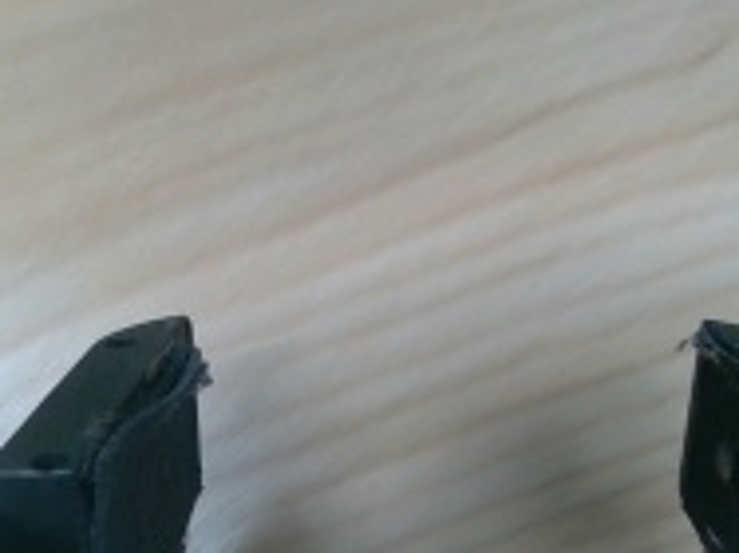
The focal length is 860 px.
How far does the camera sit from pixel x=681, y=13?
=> about 17.3 centimetres
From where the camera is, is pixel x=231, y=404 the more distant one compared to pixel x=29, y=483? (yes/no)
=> yes
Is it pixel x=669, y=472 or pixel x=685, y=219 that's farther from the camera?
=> pixel x=685, y=219
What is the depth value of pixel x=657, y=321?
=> about 13.5 centimetres
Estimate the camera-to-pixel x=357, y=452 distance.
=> about 12.4 centimetres
